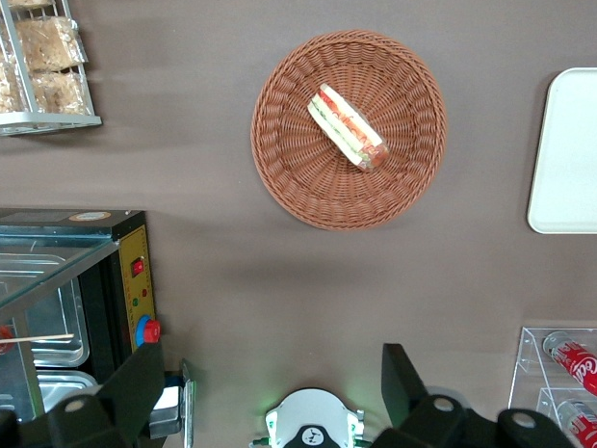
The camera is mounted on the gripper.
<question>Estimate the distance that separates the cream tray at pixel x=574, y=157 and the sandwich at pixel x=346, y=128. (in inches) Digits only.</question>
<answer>15.7</answer>
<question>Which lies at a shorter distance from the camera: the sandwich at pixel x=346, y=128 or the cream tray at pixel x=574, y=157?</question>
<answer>sandwich</answer>
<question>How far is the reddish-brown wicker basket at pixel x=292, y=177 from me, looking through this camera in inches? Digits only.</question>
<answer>24.6</answer>
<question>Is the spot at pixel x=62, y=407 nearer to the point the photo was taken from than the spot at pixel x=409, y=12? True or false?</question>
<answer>true</answer>
